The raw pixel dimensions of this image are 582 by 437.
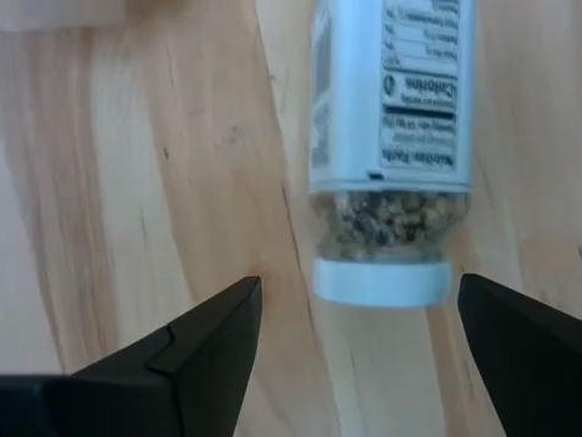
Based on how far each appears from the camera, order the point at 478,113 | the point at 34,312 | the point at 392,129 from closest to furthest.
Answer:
the point at 392,129, the point at 34,312, the point at 478,113

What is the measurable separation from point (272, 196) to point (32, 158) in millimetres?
76

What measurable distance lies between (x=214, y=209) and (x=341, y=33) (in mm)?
70

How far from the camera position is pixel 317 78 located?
13.1 cm

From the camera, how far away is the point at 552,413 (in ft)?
0.21

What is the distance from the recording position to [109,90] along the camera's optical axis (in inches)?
5.23

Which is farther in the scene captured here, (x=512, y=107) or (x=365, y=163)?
(x=512, y=107)

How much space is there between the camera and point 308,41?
142 mm

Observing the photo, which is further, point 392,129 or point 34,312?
point 34,312

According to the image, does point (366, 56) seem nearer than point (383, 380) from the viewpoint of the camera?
Yes

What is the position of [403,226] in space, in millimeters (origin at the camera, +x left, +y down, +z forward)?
(-31, 2, 106)

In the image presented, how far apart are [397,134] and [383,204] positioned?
19mm

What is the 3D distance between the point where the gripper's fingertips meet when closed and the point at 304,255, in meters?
0.04

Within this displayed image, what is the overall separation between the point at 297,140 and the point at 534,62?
10.8 cm

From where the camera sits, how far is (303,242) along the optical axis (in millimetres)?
145

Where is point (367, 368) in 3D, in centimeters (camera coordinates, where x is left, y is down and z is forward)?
(-3.0, 5.8, 15.0)

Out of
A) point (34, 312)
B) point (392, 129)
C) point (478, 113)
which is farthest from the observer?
point (478, 113)

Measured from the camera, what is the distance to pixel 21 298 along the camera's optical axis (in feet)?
0.43

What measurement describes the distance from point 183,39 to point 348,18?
0.06 m

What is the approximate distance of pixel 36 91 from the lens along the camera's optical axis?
0.426 ft

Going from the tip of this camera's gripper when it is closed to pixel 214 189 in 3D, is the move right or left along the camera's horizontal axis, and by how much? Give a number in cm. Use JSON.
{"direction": "left", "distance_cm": 4.6}

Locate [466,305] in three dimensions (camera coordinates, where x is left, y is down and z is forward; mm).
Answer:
(-46, 23, 99)

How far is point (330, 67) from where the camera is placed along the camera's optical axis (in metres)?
0.11

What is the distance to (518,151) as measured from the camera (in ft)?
0.52

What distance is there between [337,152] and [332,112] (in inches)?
0.47

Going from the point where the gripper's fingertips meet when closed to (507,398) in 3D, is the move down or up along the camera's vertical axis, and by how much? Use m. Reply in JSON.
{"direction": "down", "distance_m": 0.019}

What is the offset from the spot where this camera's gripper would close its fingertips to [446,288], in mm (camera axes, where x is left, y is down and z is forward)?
(-25, 0, 1)
